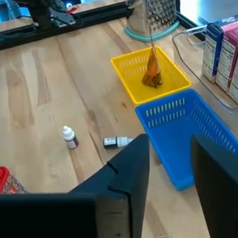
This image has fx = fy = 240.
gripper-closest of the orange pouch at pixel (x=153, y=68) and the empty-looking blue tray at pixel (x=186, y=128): The empty-looking blue tray.
